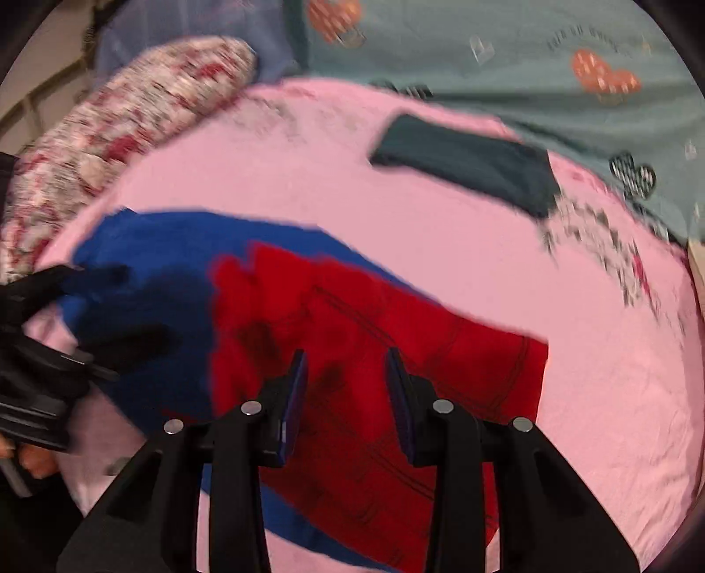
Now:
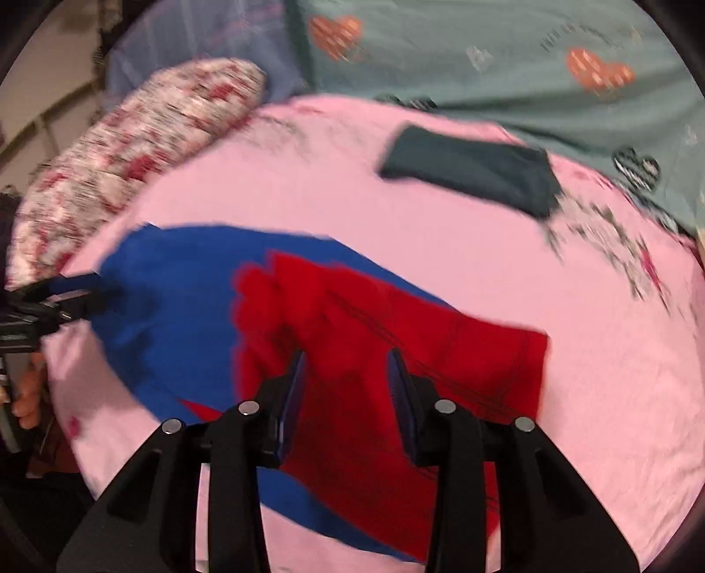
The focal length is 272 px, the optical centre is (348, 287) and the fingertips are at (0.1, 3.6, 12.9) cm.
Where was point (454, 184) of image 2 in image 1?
[449, 176]
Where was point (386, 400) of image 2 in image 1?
[379, 402]
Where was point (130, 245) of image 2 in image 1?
[106, 231]
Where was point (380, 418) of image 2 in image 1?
[371, 423]
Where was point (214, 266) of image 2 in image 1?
[194, 259]
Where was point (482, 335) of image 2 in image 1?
[481, 339]
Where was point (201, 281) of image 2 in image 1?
[179, 275]
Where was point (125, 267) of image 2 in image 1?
[100, 256]
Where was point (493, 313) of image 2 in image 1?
[492, 316]
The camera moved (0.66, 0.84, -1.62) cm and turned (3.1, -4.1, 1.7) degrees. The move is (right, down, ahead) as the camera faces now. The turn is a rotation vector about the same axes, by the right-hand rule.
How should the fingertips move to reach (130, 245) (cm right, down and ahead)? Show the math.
Match in image 1: (106, 231)
Lens distortion: too large to triangulate
Depth ≈ 21.7 cm
Right of the camera ≈ -23.2 cm
Down from the camera ≈ -4.5 cm
From the fingertips = (right, down, depth) - fingertips = (-23.2, -4.5, 21.7) - (0.1, 3.6, 12.9) = (-23.3, -8.1, 8.8) cm
Between the fingers? no
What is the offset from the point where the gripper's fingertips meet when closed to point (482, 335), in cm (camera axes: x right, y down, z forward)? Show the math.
Match in image 1: (481, 339)
Lens distortion: noticeable, but triangulation still works here
Corrected for the turn = (481, 339) rotated by (-3.1, 4.1, -1.7) degrees = (510, 352)
Parallax in x = 510 - 482 = 28 px
Pixels from centre = 510 - 348 = 162 px
Depth = (focal length * move right - pixels from centre * move ahead) / parallax = (272 * 0.66 - 162 * (-1.62)) / 28 = (179.52 - (-262.44)) / 28 = 441.96 / 28 = 15.8 cm
Right of the camera ≈ 8.6 cm
Down from the camera ≈ 3.1 cm
From the fingertips = (right, down, depth) - fingertips = (8.6, 3.1, 15.8) - (0.1, 3.6, 12.9) = (8.5, -0.5, 2.9) cm
Between the fingers? no
